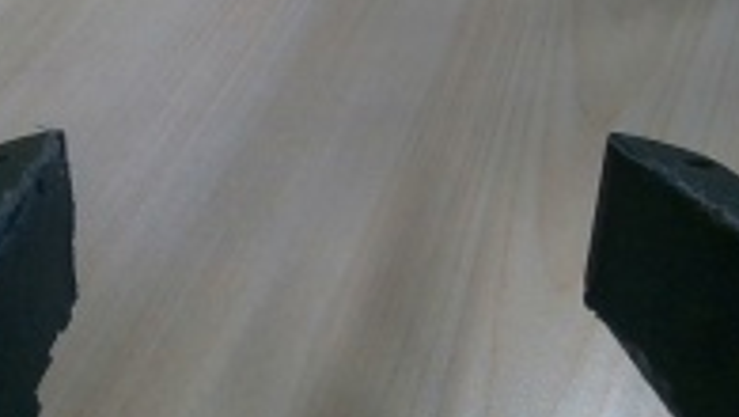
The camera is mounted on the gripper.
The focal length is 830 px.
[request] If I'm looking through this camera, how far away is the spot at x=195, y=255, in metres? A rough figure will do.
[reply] 0.16 meters
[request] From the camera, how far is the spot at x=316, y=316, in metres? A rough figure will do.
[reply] 0.15 meters
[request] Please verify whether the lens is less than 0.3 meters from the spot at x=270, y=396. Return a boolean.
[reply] true
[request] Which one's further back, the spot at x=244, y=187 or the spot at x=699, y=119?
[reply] the spot at x=699, y=119
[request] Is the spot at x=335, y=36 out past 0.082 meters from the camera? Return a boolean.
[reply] true
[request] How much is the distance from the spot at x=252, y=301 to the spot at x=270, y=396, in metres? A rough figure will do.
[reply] 0.02 meters
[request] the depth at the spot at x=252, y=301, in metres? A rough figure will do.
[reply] 0.15 meters
